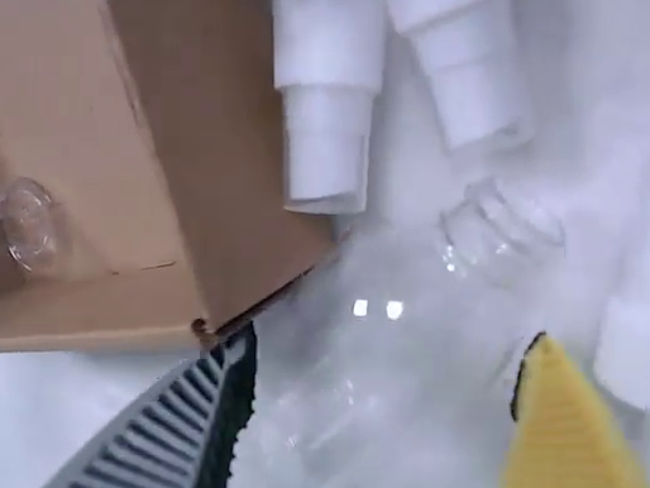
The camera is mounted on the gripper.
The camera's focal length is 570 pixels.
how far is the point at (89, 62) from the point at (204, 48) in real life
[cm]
7.6 cm

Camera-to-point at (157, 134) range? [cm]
10.8 cm

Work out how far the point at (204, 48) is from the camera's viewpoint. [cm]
12.2 cm

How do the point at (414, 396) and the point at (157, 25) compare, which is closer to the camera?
the point at (157, 25)

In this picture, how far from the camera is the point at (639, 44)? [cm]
11.1 cm

